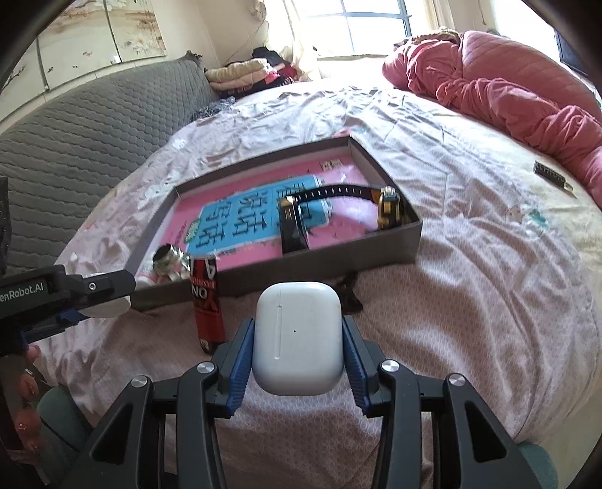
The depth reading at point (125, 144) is 70.7 cm.
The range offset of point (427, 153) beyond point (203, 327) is 13.1 cm.
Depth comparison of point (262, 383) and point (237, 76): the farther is point (237, 76).
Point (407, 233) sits 15.7 cm from the camera.
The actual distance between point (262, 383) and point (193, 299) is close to 9.8 cm.
